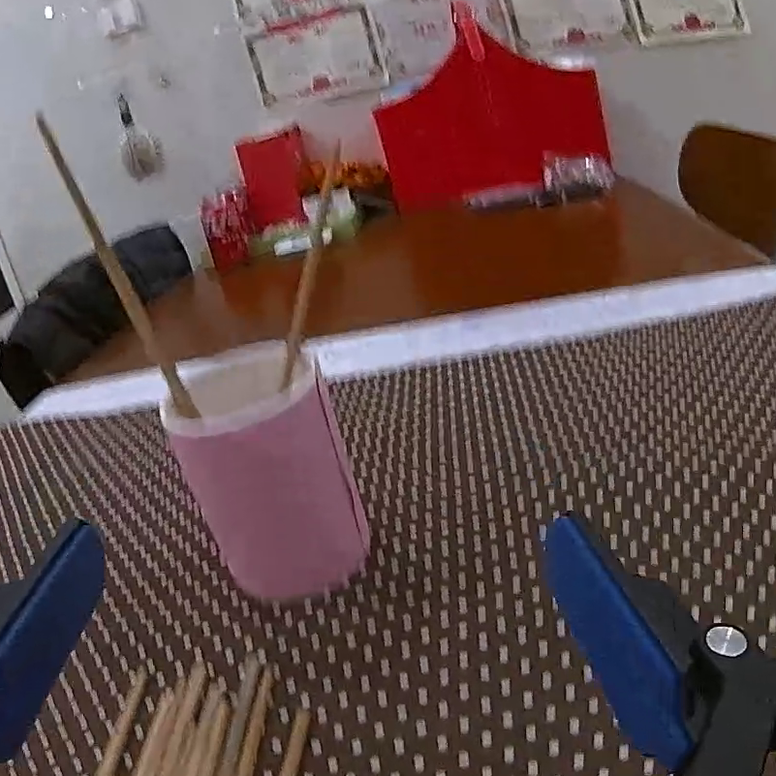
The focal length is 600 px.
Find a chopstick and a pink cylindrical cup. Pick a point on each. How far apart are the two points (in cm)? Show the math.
Chopstick: pixel (179, 386), depth ≈ 29.5 cm
Pink cylindrical cup: pixel (265, 464), depth ≈ 26.0 cm
Difference in the image plane ≈ 5.7 cm
Depth difference = 29.5 - 26.0 = 3.5 cm
Straight-line distance = √(difference in the image plane² + depth difference²) = √(5.7² + 3.5²) = 6.7 cm
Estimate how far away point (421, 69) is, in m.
1.121
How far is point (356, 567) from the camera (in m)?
0.300
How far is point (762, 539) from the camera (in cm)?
22.1
